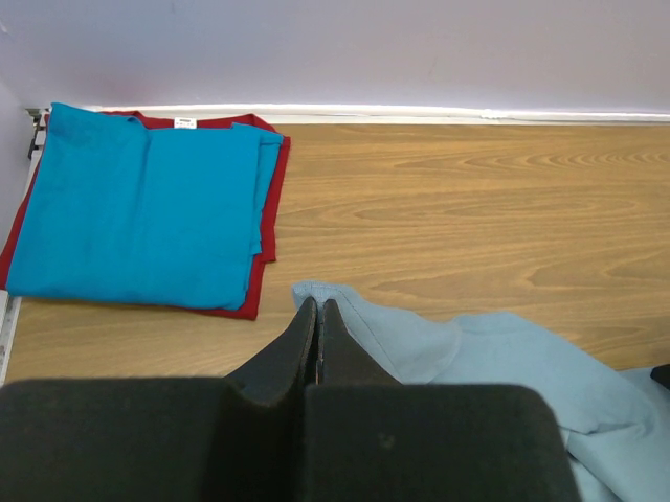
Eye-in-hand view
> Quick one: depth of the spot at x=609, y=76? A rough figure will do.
Approximately 56 centimeters.
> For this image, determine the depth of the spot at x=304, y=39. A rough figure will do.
It's about 46 centimeters away.
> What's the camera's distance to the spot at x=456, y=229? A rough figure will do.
Its depth is about 50 centimeters.
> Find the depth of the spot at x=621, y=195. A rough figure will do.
Around 56 centimeters.
